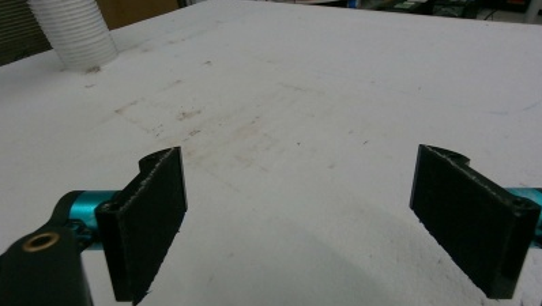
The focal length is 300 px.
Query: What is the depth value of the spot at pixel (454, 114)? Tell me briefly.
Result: About 210 millimetres from the camera.
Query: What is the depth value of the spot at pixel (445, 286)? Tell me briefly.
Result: About 121 millimetres from the camera.
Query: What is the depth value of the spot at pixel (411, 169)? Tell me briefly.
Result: About 174 millimetres from the camera.
